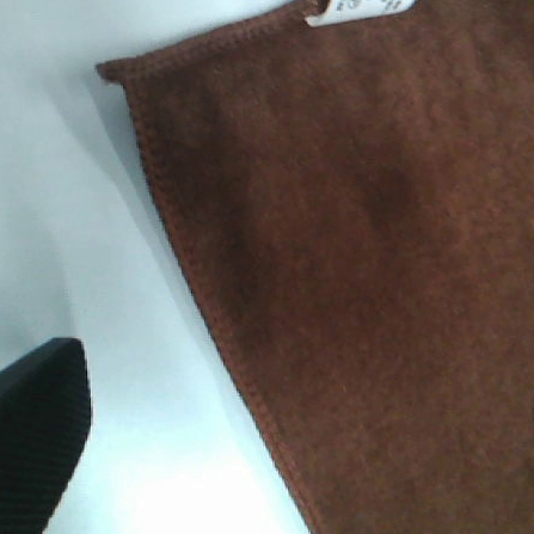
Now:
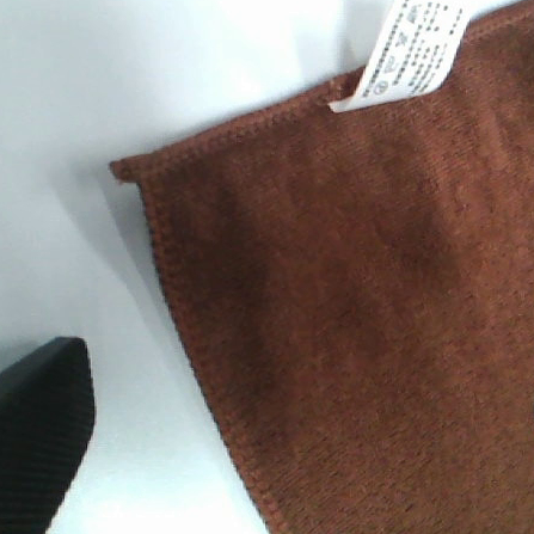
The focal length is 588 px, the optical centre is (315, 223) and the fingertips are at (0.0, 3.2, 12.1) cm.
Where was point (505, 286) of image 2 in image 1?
[479, 203]
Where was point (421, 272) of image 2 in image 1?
[397, 187]
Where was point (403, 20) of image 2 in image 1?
out of view
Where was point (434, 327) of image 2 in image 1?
[410, 240]
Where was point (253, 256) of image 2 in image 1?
[236, 163]
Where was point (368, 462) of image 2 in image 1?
[347, 362]
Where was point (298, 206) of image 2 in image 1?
[277, 117]
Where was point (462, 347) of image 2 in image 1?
[437, 259]
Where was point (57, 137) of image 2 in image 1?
[48, 41]
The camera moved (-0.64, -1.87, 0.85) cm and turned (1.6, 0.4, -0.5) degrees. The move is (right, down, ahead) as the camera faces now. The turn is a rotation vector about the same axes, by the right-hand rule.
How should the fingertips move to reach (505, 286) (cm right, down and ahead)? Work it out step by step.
Same point in image 1: (479, 203)
Lens distortion: small
Without the rotation = (479, 203) rotated by (-1.6, -0.4, 0.5) degrees = (475, 221)
Parallax in y = 221 − 286 = -65 px
Pixels from centre = 221 − 223 = -2 px
Depth = (focal length × move down − pixels from centre × move ahead) / parallax = (588 × (-1.87) − (-2) × 0.85) / (-65) = (-1099.56 − (-1.7)) / (-65) = -1097.86 / (-65) = 16.9 cm
Right of the camera = (x − centre x) × depth / focal length = (505 − 315) × 16.9 / 588 = 5.5 cm
Down from the camera = (y − centre y) × depth / focal length = (286 − 223) × 16.9 / 588 = 1.8 cm
Offset = (right, down, depth) − fingertips = (5.5, 1.8, 16.9) − (0.0, 3.2, 12.1) = (5.5, -1.4, 4.8) cm
Would the fingertips close on that exact spot? no
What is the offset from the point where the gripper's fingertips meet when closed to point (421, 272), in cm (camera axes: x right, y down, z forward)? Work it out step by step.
Same point in image 1: (397, 187)
Lens distortion: small
Without the rotation = (397, 187) rotated by (-1.6, -0.4, 0.5) degrees = (393, 204)
Parallax in y = 204 − 272 = -68 px
Pixels from centre = 204 − 223 = -19 px
Depth = (focal length × move down − pixels from centre × move ahead) / parallax = (588 × (-1.87) − (-19) × 0.85) / (-68) = (-1099.56 − (-16.15)) / (-68) = -1083.41 / (-68) = 15.9 cm
Right of the camera = (x − centre x) × depth / focal length = (421 − 315) × 15.9 / 588 = 2.9 cm
Down from the camera = (y − centre y) × depth / focal length = (272 − 223) × 15.9 / 588 = 1.3 cm
Offset = (right, down, depth) − fingertips = (2.9, 1.3, 15.9) − (0.0, 3.2, 12.1) = (2.9, -1.9, 3.8) cm
Would the fingertips close on that exact spot? no
